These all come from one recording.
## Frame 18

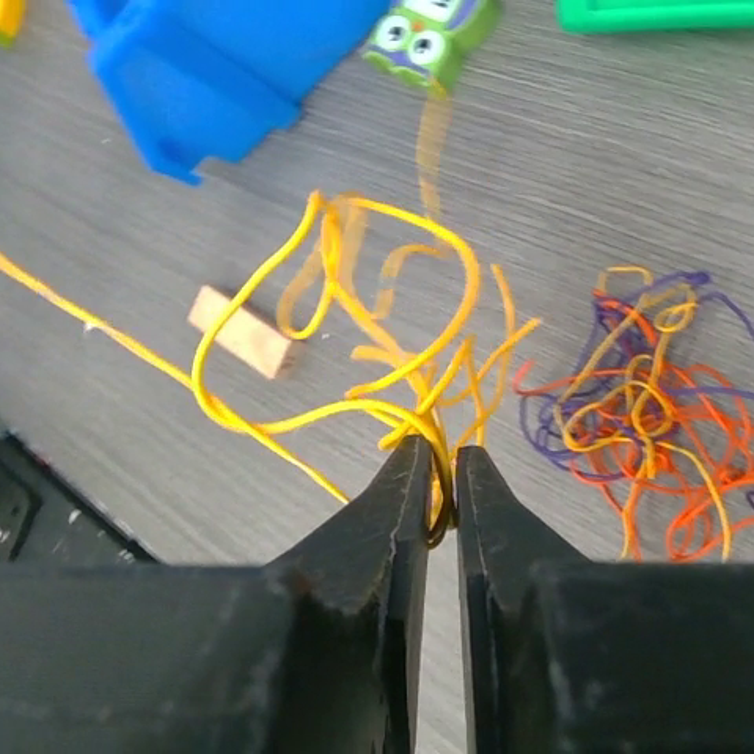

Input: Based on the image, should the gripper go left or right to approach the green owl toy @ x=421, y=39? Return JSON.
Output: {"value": "left"}
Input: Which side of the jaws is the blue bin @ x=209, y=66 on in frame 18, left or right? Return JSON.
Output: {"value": "left"}
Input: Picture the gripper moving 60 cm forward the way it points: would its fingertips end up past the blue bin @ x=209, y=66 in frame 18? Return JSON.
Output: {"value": true}
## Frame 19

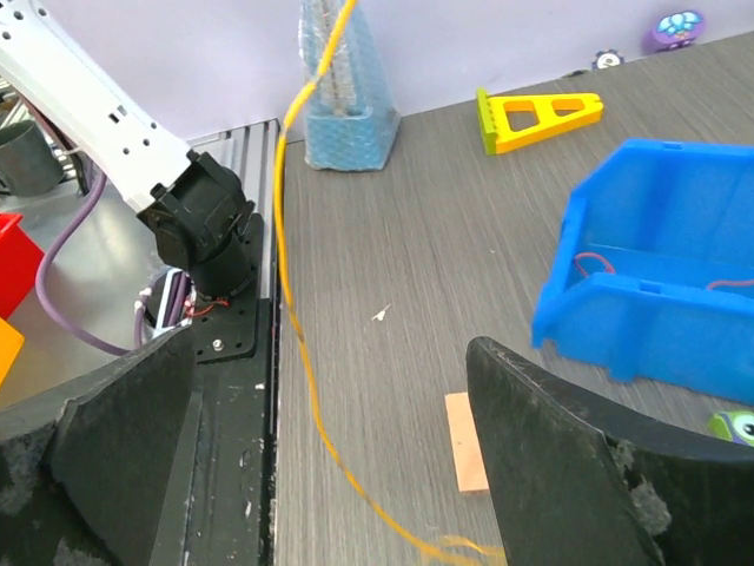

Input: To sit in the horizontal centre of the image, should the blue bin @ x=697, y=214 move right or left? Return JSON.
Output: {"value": "left"}
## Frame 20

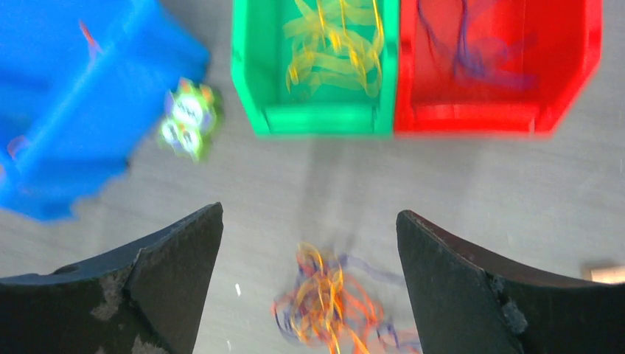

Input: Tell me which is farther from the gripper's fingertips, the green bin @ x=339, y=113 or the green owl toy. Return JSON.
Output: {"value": "green owl toy"}
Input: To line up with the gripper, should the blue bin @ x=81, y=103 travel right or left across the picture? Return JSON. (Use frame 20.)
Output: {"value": "right"}
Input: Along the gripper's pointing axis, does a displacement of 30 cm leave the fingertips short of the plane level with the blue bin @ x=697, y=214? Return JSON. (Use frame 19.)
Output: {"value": false}
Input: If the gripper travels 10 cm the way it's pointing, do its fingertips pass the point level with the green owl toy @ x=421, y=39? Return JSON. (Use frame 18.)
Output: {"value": false}
